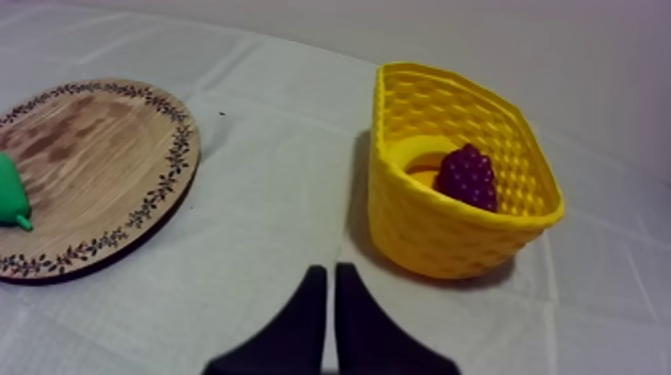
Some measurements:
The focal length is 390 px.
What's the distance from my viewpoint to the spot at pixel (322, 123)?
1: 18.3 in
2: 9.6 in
1

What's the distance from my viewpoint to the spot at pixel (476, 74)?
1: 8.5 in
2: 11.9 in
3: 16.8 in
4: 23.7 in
4

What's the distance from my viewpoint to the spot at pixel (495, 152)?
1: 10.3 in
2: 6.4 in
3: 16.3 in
3

